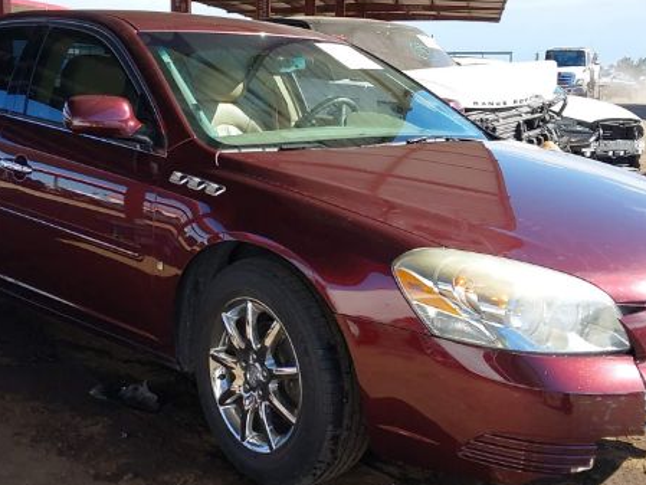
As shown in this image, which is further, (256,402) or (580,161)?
(580,161)

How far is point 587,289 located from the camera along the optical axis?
261cm

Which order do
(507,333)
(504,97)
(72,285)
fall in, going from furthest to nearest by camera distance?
(504,97)
(72,285)
(507,333)

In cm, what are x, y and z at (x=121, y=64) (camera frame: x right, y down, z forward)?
(-83, -74, 364)

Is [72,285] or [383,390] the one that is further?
[72,285]

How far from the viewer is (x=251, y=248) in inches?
120

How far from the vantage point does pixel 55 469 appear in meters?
3.09

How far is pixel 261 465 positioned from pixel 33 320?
7.29 ft

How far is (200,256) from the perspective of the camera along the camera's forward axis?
10.4 ft

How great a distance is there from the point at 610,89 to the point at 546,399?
182 feet

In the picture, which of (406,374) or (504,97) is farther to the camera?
(504,97)

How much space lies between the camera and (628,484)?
3257mm

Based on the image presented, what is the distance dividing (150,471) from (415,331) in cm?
118

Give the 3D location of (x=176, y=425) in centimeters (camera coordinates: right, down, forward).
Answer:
(-59, 73, 353)

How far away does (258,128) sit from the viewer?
3543 millimetres

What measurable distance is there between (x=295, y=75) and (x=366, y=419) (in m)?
1.84

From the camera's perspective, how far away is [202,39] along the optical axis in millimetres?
3876

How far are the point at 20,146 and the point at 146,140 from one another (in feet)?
2.72

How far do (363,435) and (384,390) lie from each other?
0.24 meters

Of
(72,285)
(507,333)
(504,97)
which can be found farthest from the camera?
(504,97)

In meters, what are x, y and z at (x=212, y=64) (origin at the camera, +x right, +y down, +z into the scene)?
(-0.47, -0.76, 3.76)

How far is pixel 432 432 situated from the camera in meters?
2.62

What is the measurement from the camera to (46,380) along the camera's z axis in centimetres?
391
